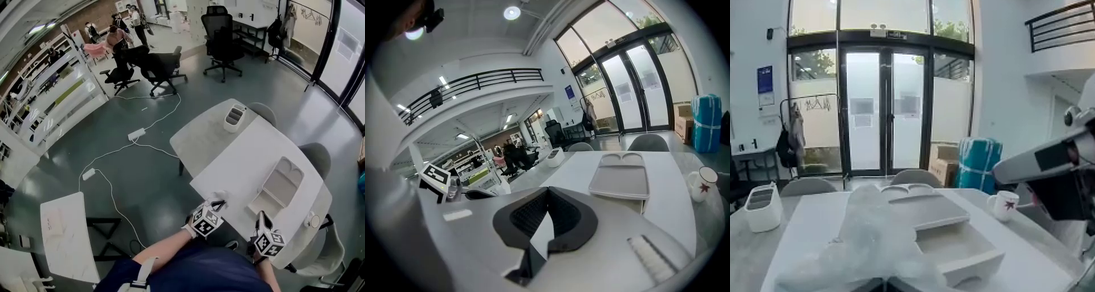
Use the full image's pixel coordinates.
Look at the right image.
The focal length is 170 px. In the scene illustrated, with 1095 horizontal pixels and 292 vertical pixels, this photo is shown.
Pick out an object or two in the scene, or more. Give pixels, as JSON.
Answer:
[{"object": "crumpled clear plastic bag", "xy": [858, 244]}]

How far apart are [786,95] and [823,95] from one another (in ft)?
2.163

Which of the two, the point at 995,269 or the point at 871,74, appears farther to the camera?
the point at 871,74

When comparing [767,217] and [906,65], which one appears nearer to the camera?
[767,217]

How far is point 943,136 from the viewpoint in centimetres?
336.6

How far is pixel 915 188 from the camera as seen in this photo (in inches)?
22.16

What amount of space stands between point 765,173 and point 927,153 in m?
2.956

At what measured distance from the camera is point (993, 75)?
10.419 feet

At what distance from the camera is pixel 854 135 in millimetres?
2939

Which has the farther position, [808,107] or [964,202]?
[808,107]

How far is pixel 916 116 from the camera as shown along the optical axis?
3.180m

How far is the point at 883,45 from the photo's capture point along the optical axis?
2.850 meters

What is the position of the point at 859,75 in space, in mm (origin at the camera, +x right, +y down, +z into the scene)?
(-860, -1254, 2843)

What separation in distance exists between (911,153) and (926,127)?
546 millimetres

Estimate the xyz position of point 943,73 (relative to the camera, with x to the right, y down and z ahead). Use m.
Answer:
(0.585, -1.370, 3.235)

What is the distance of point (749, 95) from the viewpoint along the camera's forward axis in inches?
82.11

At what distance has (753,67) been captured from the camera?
206.4cm

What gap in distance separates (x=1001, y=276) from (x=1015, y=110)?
3769 millimetres
